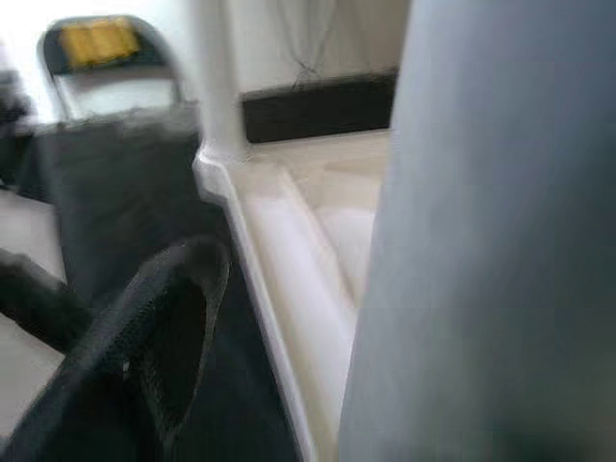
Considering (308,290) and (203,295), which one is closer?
(203,295)

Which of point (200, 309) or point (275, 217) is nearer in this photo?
point (200, 309)

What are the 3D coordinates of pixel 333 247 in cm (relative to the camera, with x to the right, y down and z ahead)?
(1.7, 1.5, 26.6)

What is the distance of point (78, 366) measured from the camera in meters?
0.058

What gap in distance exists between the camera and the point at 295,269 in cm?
23.9

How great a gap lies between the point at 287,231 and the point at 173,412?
0.206 meters

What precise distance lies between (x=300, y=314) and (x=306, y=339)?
17 millimetres

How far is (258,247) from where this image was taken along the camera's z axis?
0.836ft

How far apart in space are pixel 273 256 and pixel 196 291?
172 mm

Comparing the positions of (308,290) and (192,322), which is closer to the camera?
(192,322)

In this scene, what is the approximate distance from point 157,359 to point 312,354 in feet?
0.438

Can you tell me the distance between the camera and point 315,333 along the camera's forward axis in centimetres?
20.0

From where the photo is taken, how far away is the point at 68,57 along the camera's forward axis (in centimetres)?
88.6

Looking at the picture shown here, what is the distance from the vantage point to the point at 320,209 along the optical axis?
302 mm

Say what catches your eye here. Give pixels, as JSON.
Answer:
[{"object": "folding chair", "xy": [96, 58]}]

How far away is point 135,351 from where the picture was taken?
0.202 feet

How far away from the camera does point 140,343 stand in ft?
0.204

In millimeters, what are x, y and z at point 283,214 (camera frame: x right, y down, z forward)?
(-19, -9, 293)
